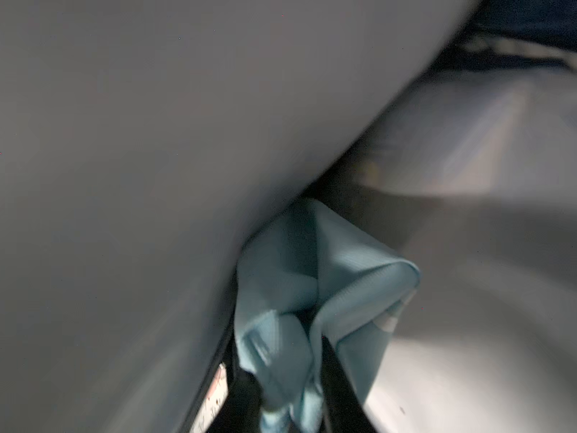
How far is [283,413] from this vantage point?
0.240 feet

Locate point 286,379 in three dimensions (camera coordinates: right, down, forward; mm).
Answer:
(-1, 46, 75)

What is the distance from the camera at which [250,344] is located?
0.08m

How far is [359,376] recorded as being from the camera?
0.09 metres

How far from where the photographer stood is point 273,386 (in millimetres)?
74

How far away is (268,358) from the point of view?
0.254 feet

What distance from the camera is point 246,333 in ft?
0.28

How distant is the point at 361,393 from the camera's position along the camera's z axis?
90 mm

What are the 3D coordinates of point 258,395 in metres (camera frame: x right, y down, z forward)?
(-0.008, 0.046, 0.069)

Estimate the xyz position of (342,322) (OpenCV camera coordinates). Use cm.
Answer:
(2.0, 3.6, 9.0)

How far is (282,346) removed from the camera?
0.261 ft

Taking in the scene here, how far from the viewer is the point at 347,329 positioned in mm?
92
